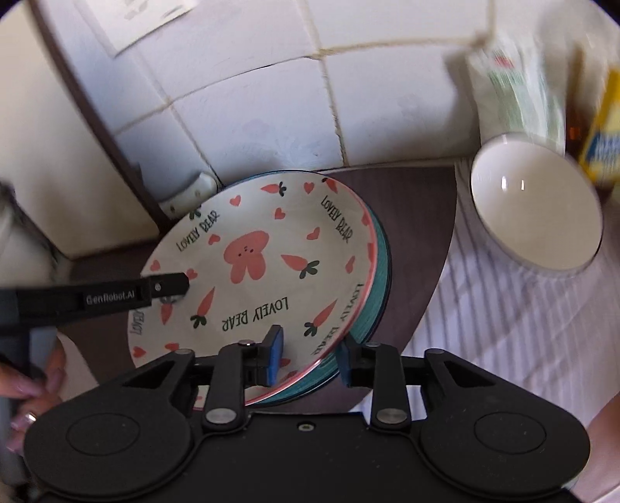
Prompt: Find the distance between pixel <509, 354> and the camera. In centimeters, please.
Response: Its depth is about 14.2 cm.

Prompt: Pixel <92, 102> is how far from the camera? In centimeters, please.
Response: The camera is 19.3 cm from pixel <92, 102>.

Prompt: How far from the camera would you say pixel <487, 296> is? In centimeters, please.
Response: Pixel <487, 296> sits about 16.3 cm away.

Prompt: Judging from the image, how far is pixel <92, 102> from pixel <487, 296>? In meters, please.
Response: ~0.387 m

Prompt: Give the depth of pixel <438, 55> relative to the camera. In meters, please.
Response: The camera is 0.194 m from pixel <438, 55>.

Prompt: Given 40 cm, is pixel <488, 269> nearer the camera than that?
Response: yes

